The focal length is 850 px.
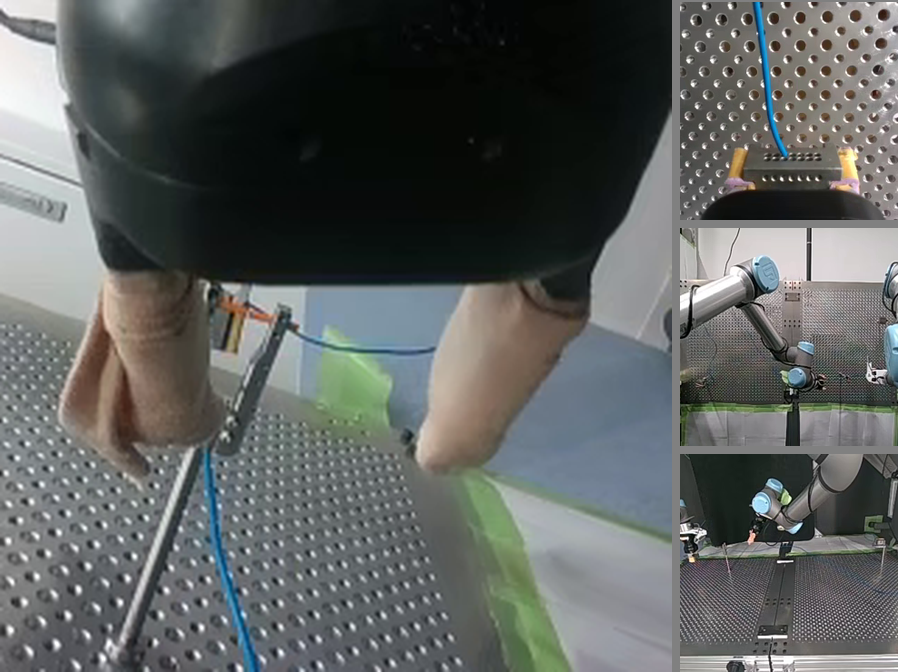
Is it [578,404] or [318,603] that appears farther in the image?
[578,404]

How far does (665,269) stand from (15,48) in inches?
42.86

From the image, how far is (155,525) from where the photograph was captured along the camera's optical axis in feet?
1.521

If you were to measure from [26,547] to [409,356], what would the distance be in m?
0.629

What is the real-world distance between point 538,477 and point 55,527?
1.689ft

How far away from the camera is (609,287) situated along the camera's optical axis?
57.75 inches

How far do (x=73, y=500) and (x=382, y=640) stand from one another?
18.4 cm

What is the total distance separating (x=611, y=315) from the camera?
4.869 ft

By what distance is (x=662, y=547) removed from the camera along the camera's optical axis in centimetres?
75.9

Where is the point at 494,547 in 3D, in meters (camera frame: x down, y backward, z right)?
(0.150, -0.607, 0.111)

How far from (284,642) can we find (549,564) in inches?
11.08

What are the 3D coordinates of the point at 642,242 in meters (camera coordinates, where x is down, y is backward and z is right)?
(-0.153, -1.447, 0.501)

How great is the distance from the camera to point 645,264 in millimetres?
1460

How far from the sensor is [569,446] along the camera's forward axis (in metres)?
0.901

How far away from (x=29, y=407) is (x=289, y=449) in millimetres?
193

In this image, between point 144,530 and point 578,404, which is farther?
point 578,404

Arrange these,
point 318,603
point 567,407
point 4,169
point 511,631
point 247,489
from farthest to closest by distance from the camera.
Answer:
point 4,169
point 567,407
point 247,489
point 511,631
point 318,603

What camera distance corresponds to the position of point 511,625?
0.512 m

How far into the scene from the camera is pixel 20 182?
3.724ft

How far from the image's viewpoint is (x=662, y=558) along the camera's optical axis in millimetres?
733

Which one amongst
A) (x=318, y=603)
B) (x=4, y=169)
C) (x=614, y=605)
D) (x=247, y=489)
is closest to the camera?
(x=318, y=603)

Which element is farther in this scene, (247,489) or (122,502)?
(247,489)

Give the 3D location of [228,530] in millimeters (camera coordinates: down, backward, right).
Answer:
(113, -487, -62)
